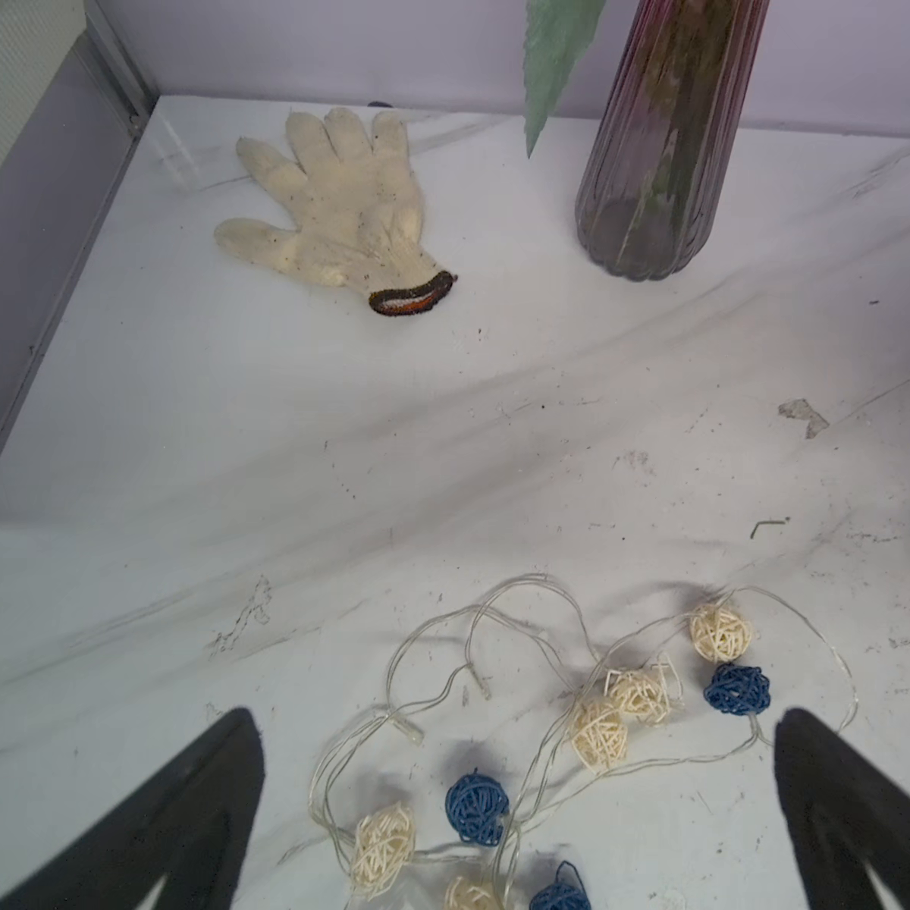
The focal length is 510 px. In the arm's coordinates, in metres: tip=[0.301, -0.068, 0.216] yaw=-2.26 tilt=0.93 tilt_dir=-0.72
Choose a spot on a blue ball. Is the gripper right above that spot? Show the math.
Blue ball: pixel (736, 693)
Where the gripper would land: (510, 724)
Gap right in the image ≈ 0.118 m
Gap up in the image ≈ 0.013 m
Image right, in the arm's axes = (cos(yaw), sin(yaw)) = (cos(-2.26), sin(-2.26)) = (-0.636, -0.772)
Image up, in the arm's axes = (-sin(yaw), cos(yaw)) = (0.772, -0.636)
Move = gap right × image right + gap up × image up = 0.118 × (-0.636, -0.772) + 0.013 × (0.772, -0.636) = (-0.065, -0.099) m
Goal = tip + move = (0.301, -0.068) + (-0.065, -0.099) = (0.236, -0.167) m
Distance to move = √((-0.065)² + (-0.099)²) = 0.118 m
Lined up (within 0.02 m)? 0.118 ≥ 0.02, so no
